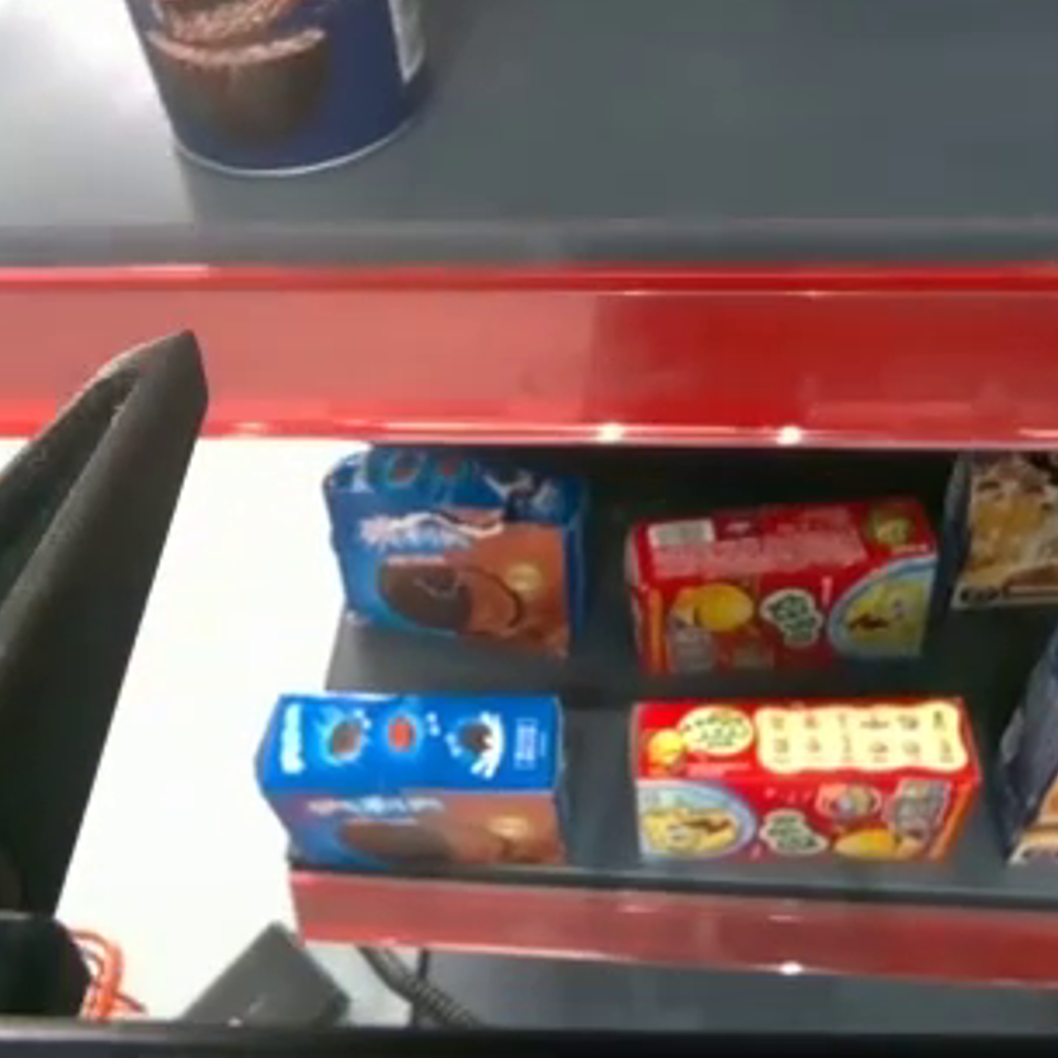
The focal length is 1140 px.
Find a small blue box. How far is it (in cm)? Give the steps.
Position in the image: (411, 778)
Endpoints: (261, 782), (560, 782)
Size in the image = 560 - 261 = 299 px
True size ≈ 12.9 cm
Distance from the camera = focal length * true size / size in the image = 1140 * 12.9 / 299 = 49.2 cm
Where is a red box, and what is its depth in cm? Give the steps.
Position in the image: (782, 778)
Endpoints: (636, 778), (976, 778)
Size in the image = 976 - 636 = 340 px
True size ≈ 14.2 cm
Distance from the camera = focal length * true size / size in the image = 1140 * 14.2 / 340 = 47.6 cm
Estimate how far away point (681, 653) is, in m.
0.571
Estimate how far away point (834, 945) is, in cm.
52.6
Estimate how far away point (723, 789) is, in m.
0.483
